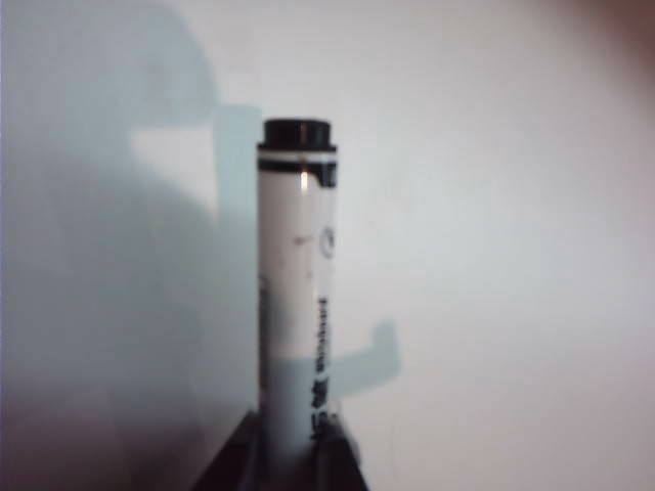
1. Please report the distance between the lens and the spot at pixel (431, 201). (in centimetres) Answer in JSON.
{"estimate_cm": 16.1}
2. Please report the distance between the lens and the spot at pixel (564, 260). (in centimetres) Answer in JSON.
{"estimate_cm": 19.6}
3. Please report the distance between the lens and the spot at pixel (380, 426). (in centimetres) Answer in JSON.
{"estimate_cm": 15.1}
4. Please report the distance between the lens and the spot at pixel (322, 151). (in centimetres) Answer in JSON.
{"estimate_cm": 8.0}
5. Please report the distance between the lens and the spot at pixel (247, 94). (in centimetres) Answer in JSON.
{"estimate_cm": 12.9}
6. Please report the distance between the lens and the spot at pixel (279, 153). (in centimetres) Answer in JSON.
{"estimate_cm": 7.9}
